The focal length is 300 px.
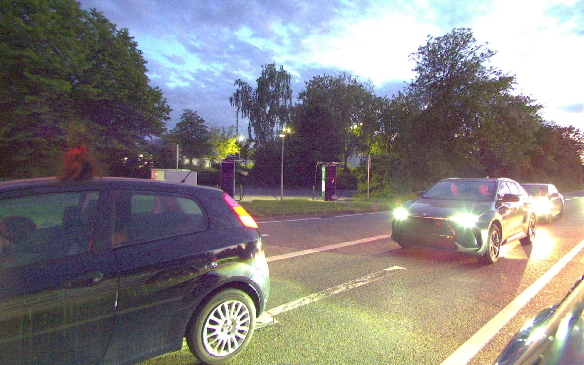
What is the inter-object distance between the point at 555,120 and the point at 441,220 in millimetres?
59439

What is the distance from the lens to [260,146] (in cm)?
3734

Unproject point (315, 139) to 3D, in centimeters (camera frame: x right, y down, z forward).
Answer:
(340, -478, 3749)

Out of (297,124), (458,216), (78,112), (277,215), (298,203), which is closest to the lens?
(458,216)

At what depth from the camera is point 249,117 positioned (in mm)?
35789

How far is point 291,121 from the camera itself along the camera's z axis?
3592cm

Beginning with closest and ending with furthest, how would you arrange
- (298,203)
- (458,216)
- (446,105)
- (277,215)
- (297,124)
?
(458,216) → (277,215) → (298,203) → (446,105) → (297,124)

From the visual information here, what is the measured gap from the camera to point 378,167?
916 inches

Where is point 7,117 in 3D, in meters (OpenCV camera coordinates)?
(-16.78, -3.54, 18.05)

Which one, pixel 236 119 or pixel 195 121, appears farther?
pixel 195 121

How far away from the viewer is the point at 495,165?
36.3 meters

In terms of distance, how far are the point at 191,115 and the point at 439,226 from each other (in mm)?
44808

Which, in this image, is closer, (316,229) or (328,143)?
(316,229)

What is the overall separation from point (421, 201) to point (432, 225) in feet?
2.69

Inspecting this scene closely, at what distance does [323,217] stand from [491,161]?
3775 centimetres

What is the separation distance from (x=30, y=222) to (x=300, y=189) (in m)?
33.1

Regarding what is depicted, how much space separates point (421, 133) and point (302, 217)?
1138 inches

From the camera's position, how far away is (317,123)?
120 feet

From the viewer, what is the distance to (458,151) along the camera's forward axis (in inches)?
1137

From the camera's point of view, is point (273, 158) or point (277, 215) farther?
point (273, 158)

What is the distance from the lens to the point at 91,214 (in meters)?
2.08

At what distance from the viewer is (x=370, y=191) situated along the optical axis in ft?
78.1

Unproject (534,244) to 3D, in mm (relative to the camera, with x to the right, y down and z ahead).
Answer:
(5925, 1503, 7263)
